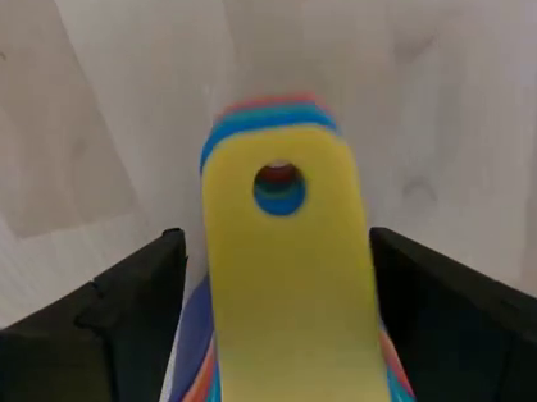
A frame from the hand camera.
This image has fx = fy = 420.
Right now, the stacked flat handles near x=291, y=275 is 3.1 cm from the gripper tips.
